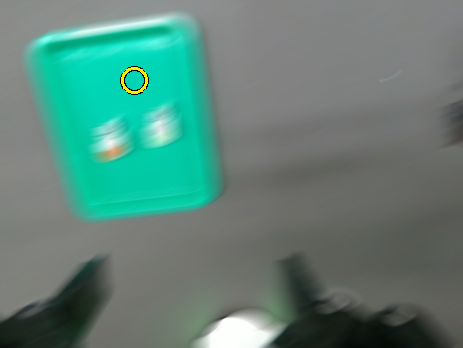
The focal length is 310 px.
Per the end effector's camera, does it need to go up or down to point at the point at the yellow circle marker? Up.
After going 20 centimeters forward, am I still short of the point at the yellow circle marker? Yes.
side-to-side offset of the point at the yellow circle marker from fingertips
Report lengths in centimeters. 12.8 centimeters left.
